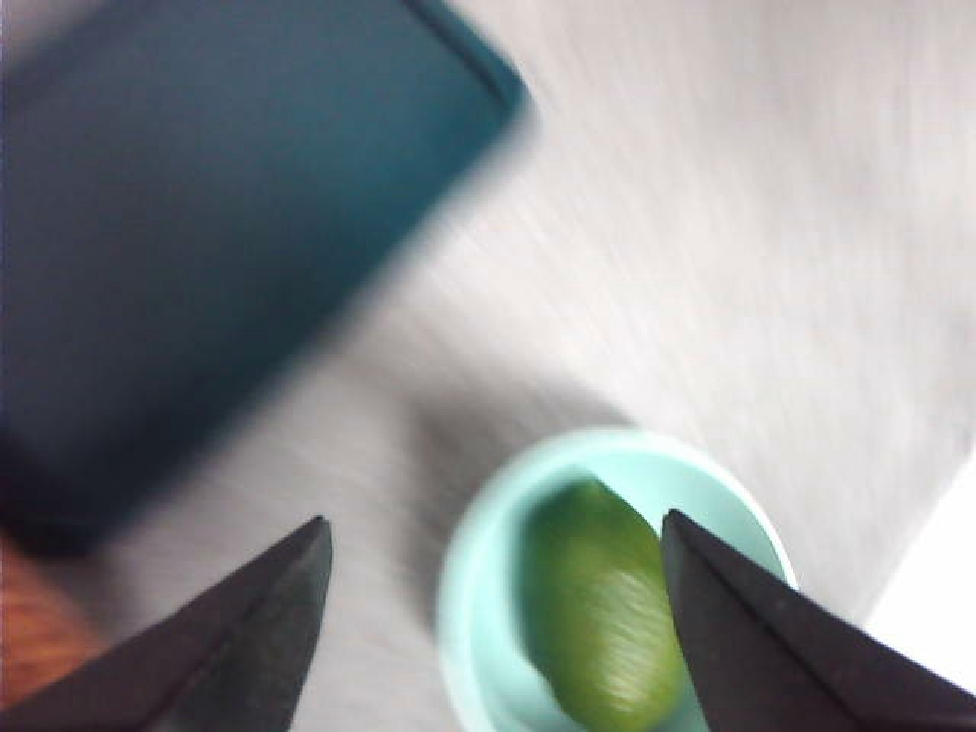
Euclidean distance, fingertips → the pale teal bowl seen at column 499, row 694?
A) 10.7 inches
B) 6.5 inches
B
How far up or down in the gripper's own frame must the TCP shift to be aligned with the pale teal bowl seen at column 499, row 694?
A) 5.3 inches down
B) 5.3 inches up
A
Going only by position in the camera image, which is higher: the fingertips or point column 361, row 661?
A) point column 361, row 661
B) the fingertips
B
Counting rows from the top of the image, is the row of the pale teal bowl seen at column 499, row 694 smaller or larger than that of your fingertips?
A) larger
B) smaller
A
